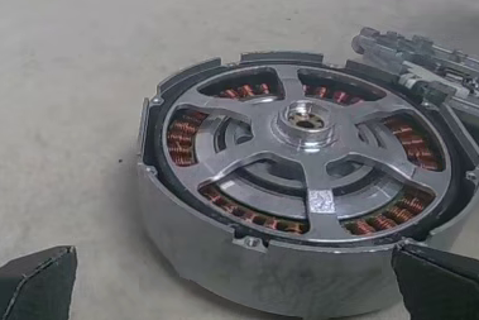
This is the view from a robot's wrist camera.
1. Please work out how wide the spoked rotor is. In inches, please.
3 inches
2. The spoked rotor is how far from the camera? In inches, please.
5 inches
